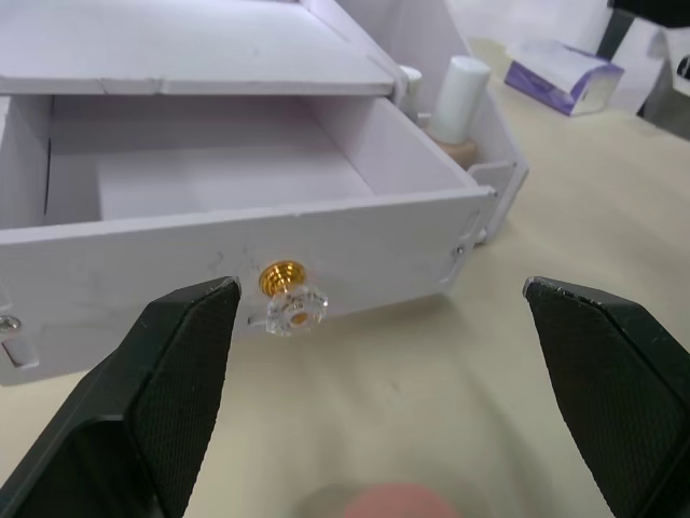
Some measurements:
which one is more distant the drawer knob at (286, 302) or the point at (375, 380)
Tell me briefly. The point at (375, 380) sits farther back.
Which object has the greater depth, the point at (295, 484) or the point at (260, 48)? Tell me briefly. Looks like the point at (260, 48).
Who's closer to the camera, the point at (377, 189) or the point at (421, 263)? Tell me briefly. The point at (421, 263), I think.
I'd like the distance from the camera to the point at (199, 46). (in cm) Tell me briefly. Maybe 19.2 centimeters.
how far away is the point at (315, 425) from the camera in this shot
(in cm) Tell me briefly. 19.7 centimeters or so.
